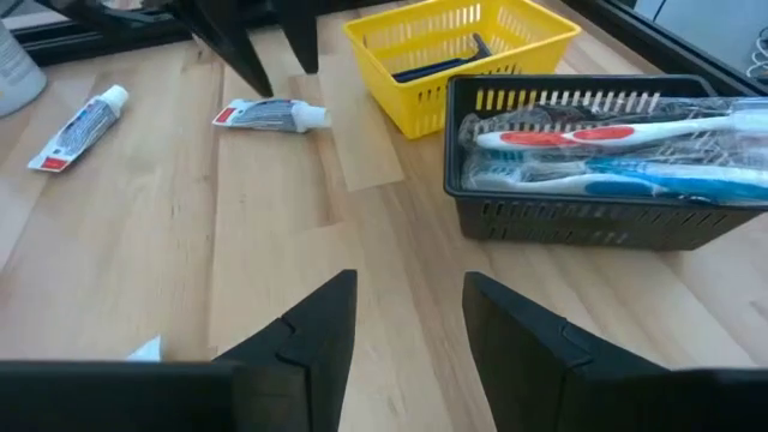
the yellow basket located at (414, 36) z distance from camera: 353 mm.
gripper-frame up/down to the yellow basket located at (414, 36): Up 87 mm.
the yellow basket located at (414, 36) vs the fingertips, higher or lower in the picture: Higher.
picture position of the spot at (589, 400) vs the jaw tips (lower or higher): Lower.
